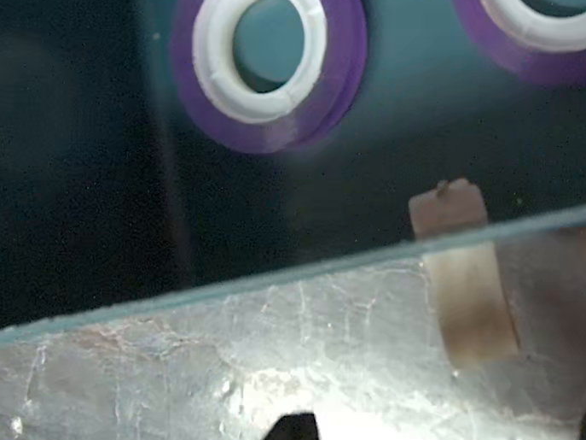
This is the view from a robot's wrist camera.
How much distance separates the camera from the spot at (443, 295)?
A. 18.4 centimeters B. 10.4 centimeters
B. 10.4 centimeters

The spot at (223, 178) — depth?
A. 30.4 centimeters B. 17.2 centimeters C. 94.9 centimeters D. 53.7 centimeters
B. 17.2 centimeters

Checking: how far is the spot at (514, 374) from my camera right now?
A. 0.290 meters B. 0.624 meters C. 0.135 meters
C. 0.135 meters

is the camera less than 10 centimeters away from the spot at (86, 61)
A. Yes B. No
B. No

